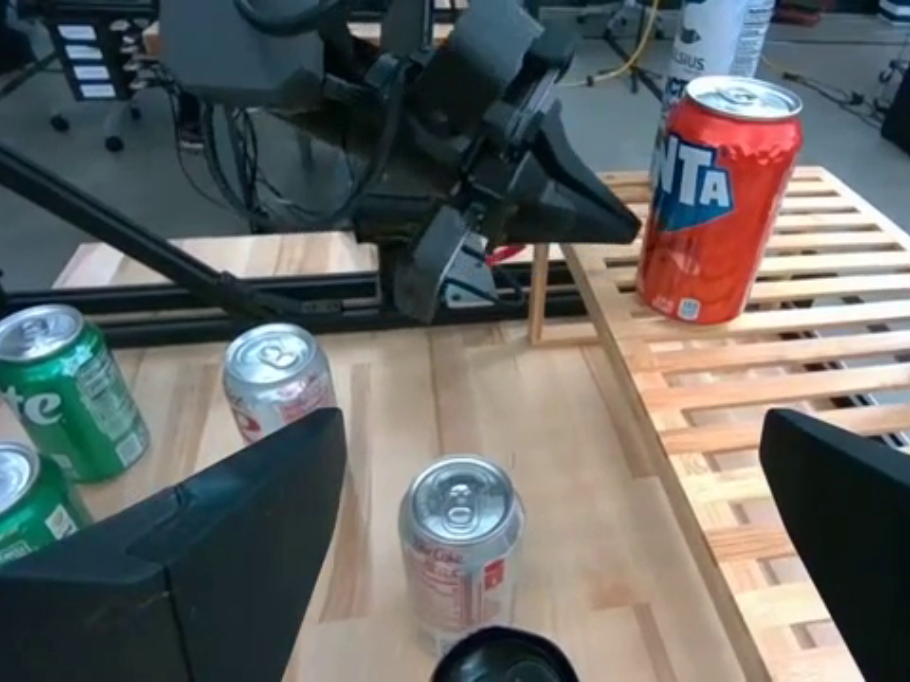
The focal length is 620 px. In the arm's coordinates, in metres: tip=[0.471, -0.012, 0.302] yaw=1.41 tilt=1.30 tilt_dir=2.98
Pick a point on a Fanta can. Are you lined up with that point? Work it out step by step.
Fanta can: pixel (715, 199)
Where the gripper would land, going straight down: below the image
Error right in the image ≈ 0.087 m
Error up in the image ≈ 0.202 m
Image right, in the arm's axes = (cos(yaw), sin(yaw)) = (cos(1.41), sin(1.41)) = (0.160, 0.987)
Image up, in the arm's axes = (-sin(yaw), cos(yaw)) = (-0.987, 0.160)
Move = error right · image right + error up · image up = 0.087 · (0.160, 0.987) + 0.202 · (-0.987, 0.160) = (-0.185, 0.118) m
New position = tip + move = (0.471, -0.012) + (-0.185, 0.118) = (0.286, 0.106) m
Length of the move = √((-0.185)² + 0.118²) = 0.219 m
Lined up (within 0.02 m)? 0.219 ≥ 0.02, so no
